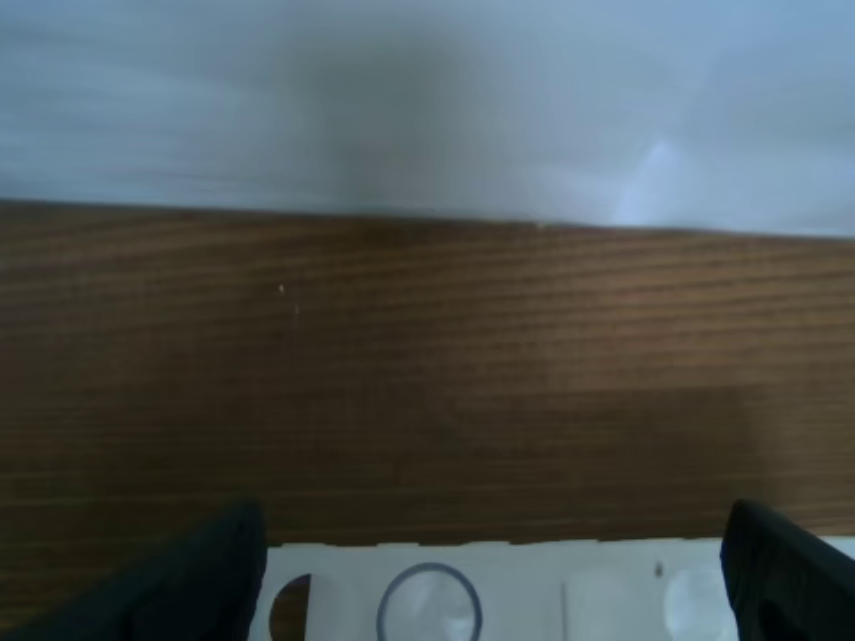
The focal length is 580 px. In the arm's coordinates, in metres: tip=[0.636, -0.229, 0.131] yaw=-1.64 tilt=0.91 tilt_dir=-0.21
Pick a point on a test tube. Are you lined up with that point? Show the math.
Test tube: pixel (428, 602)
Going straight down, the gripper lands at: (450, 562)
Gap right in the picture ~ -0.007 m
Gap up in the picture ~ -0.014 m
Picture right, in the arm's axes = (cos(yaw), sin(yaw)) = (cos(-1.64), sin(-1.64)) = (-0.069, -0.998)
Picture up, in the arm's axes = (-sin(yaw), cos(yaw)) = (0.998, -0.069)
Move = gap right * picture right + gap up * picture up = -0.007 * (-0.069, -0.998) + (-0.014) * (0.998, -0.069) = (-0.013, 0.008) m
Target = tip + move = (0.636, -0.229) + (-0.013, 0.008) = (0.623, -0.221) m
Length of the move = sqrt((-0.013)**2 + 0.008**2) = 0.015 m
Lined up (within 0.02 m)? 0.015 < 0.02, so yes
